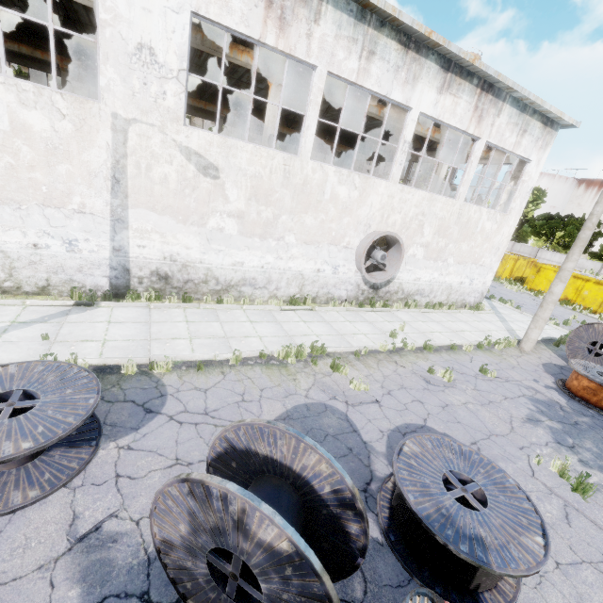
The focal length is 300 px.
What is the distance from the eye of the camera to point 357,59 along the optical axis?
977 centimetres

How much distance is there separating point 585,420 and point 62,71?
29.4 metres

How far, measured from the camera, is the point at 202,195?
949 centimetres

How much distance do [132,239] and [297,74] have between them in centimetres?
898

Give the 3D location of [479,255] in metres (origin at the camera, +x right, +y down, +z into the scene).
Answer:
(9.52, -2.45, 16.16)

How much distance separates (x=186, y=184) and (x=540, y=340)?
17042 mm

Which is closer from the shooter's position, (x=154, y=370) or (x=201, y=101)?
(x=154, y=370)

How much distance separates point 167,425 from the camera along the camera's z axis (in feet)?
17.9

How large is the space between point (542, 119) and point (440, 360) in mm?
12930

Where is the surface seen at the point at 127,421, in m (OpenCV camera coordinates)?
(-3.09, 2.14, 5.36)

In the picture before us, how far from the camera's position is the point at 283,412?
639 centimetres

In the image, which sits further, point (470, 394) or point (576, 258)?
point (576, 258)

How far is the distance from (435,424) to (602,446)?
15.3 feet

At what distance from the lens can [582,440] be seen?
25.2ft

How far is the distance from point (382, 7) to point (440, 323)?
11734 mm

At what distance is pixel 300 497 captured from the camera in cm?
329

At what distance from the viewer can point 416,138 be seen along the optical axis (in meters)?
22.4

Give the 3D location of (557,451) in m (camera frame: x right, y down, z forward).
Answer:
(5.98, 3.51, 7.05)

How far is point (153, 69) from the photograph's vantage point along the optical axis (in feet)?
25.7

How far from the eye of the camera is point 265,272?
11.4m

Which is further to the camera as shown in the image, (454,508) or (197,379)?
(197,379)

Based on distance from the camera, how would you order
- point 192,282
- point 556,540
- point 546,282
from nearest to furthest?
point 556,540 < point 192,282 < point 546,282

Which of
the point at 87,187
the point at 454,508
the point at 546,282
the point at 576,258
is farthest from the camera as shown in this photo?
the point at 546,282
